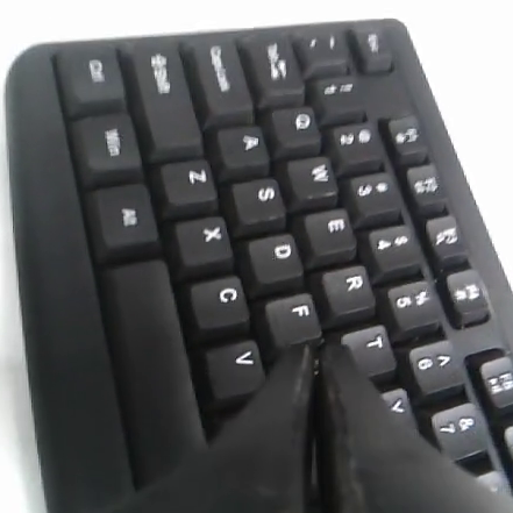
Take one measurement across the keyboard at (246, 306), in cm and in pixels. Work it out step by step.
Real size ≈ 14.6 cm
Edge pixels: (24, 323), (509, 287)
Size in pixels = √((509 - 24)² + (323 - 287)²) = 486 px
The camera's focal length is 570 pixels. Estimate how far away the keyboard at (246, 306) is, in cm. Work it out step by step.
Depth = focal length × real size / size in pixels = 570 × 14.6 / 486 = 17.1 cm
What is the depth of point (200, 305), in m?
0.158
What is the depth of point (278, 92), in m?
0.189
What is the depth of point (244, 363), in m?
0.156
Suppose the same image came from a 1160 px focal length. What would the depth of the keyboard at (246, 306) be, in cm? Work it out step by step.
Depth = focal length × real size / size in pixels = 1160 × 14.6 / 486 = 34.8 cm
